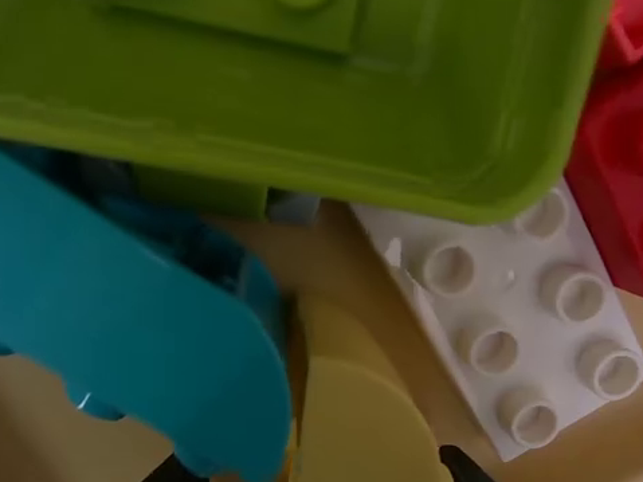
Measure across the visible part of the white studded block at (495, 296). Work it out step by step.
Physical span ≈ 3.0 cm
Opposite edges: (430, 336), (591, 240)
Span in the image = √((591 − 430)² + (336 − 240)²) = 187 px
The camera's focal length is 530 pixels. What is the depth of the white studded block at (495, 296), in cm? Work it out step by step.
Depth = focal length × physical span ÷ span in the image = 530 × 3.0 ÷ 187 = 8.5 cm
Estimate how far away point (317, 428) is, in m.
0.072
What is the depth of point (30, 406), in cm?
9.3
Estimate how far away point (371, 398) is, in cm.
7.2
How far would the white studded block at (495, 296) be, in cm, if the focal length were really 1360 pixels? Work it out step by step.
Depth = focal length × physical span ÷ span in the image = 1360 × 3.0 ÷ 187 = 21.8 cm
